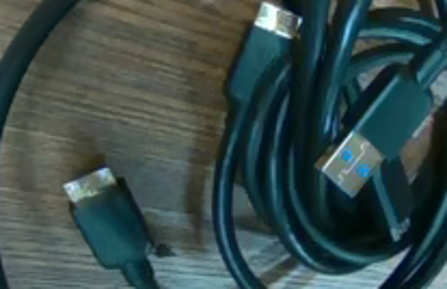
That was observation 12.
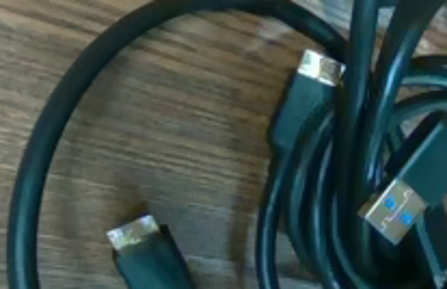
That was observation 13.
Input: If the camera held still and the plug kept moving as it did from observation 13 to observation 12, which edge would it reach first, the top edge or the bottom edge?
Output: The top edge.
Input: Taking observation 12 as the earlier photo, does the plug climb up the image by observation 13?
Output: No.
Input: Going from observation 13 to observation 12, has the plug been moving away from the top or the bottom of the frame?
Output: The bottom.
